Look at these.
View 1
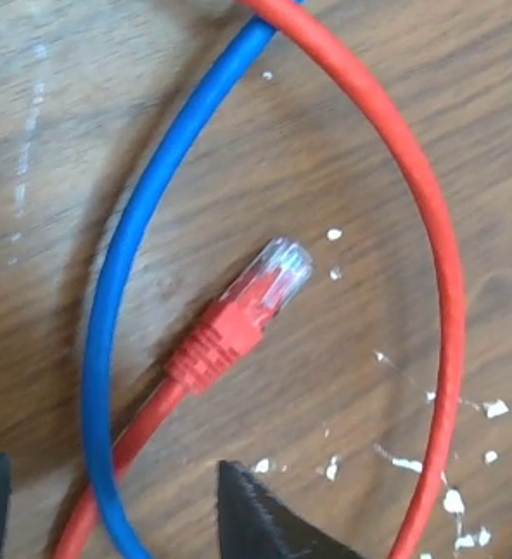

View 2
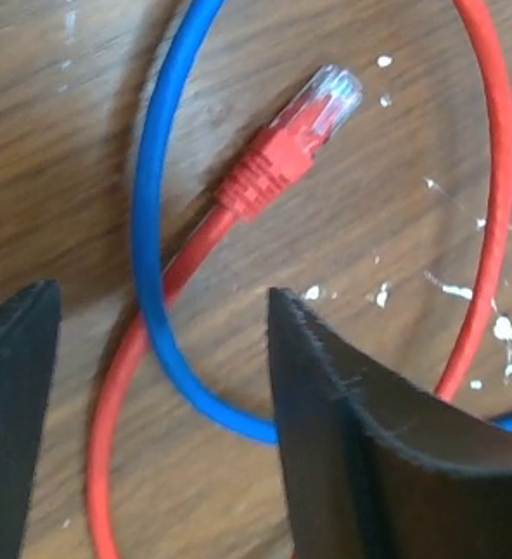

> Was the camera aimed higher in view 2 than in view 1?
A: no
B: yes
A
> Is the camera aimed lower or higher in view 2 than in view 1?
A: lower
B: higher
A
